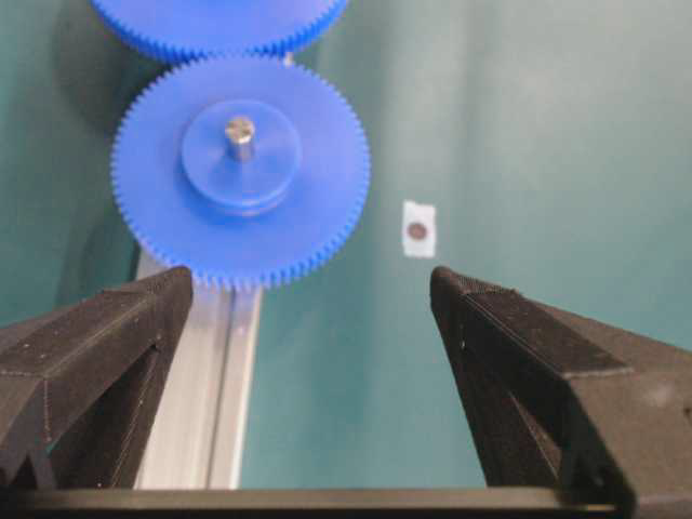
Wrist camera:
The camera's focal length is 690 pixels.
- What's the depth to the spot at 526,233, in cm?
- Approximately 39.0 cm.
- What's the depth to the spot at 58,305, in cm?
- Approximately 35.1 cm.
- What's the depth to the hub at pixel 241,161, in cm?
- Approximately 32.1 cm.
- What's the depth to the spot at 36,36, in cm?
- Approximately 41.4 cm.
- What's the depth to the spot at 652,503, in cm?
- Approximately 8.4 cm.
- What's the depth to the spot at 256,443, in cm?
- Approximately 33.4 cm.
